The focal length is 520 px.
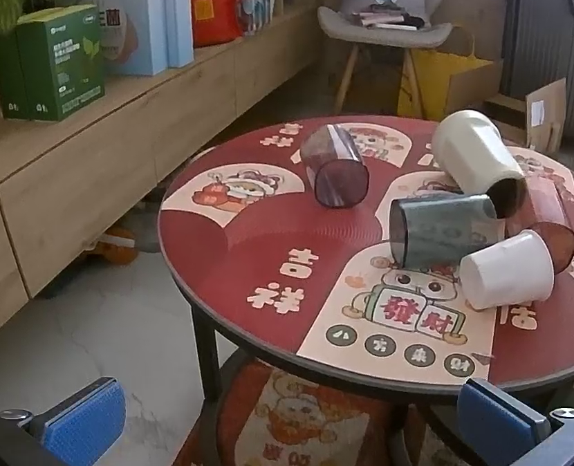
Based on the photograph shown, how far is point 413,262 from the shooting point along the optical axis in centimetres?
44.9

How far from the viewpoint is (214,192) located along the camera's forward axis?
0.60 m

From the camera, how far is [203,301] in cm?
43.1

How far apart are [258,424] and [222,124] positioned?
85.0cm

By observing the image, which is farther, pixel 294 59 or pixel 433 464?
pixel 294 59

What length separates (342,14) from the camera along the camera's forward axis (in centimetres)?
169.6

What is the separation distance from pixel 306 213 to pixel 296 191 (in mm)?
52

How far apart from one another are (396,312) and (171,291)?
2.602 feet

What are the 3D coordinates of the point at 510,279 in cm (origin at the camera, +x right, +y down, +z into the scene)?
(18.1, 3.6, 39.1)

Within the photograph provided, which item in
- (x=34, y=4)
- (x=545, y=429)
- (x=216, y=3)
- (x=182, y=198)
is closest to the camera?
(x=545, y=429)

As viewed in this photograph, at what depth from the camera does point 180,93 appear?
1.14 metres

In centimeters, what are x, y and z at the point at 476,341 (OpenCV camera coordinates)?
(15.1, 8.5, 38.6)

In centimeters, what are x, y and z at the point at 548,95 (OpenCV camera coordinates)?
(83.6, -45.2, 146.5)

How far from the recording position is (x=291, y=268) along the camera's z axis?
0.47 meters

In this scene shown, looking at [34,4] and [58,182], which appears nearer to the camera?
[58,182]

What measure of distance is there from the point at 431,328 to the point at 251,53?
1.25 meters

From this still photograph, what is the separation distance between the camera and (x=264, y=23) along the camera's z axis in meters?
1.49

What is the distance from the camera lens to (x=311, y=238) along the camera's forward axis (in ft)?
1.69

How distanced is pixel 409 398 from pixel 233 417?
20.89 inches

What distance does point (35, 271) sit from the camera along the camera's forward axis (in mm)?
800

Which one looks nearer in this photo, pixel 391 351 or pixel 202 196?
pixel 391 351

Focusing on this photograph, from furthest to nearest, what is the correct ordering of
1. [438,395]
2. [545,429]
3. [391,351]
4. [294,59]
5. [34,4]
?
1. [294,59]
2. [34,4]
3. [391,351]
4. [438,395]
5. [545,429]

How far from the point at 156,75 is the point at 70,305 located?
1.802 feet
